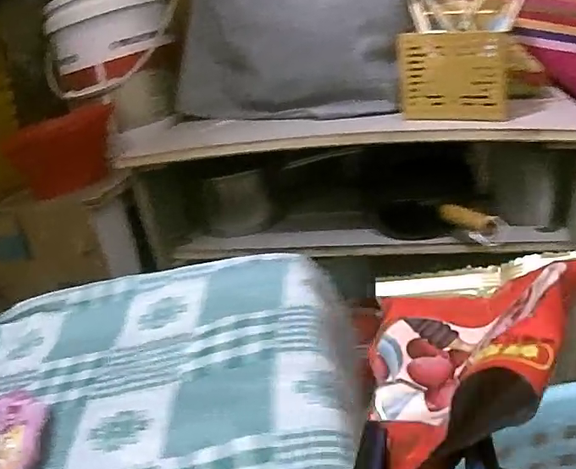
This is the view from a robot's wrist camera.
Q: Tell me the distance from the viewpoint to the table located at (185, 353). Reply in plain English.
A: About 41.3 cm.
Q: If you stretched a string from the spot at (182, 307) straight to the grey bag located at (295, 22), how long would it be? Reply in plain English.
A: Around 50.8 cm, point to point.
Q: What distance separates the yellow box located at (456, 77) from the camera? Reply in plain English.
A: It's 68.9 cm away.
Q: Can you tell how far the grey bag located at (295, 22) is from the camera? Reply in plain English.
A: 78.1 cm or so.
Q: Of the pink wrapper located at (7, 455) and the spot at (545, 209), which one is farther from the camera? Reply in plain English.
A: The spot at (545, 209) lies farther out.
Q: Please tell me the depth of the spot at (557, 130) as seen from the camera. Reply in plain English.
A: Its depth is about 63.2 cm.
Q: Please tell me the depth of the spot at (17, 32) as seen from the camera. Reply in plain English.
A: 104.0 cm or so.
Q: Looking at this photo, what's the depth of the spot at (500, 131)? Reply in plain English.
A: I'd estimate 65.7 cm.
